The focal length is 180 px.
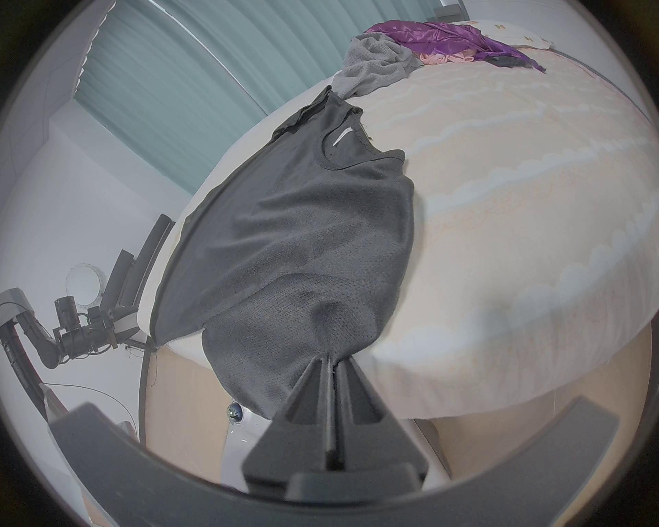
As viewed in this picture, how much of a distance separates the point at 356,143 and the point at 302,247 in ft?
0.449

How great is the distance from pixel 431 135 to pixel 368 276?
0.154 m

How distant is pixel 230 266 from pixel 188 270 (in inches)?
6.30

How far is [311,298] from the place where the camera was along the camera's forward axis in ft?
0.328

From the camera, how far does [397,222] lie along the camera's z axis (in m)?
0.101

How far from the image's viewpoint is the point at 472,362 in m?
0.062

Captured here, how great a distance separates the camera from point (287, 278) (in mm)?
115

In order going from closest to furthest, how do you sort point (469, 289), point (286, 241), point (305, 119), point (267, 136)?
point (469, 289), point (286, 241), point (305, 119), point (267, 136)

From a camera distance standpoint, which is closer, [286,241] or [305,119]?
[286,241]

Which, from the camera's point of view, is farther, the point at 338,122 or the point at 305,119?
the point at 305,119

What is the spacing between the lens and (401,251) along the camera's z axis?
9.1 centimetres

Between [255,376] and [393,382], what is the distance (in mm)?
85

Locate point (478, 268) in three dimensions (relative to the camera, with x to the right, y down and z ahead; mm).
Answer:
(77, 3, 75)

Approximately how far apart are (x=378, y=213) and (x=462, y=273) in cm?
6.2

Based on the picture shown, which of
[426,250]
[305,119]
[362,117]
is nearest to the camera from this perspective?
[426,250]

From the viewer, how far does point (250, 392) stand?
0.100 meters

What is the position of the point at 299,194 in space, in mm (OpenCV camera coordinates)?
(-28, -65, 161)

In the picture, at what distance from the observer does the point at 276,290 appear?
114mm

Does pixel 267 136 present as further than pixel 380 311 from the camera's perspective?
Yes

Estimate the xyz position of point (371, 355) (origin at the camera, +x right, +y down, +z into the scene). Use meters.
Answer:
(0.023, 0.048, 0.086)

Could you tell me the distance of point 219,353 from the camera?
116 mm

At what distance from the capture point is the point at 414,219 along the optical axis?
0.105 meters

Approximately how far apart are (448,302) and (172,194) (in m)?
2.908
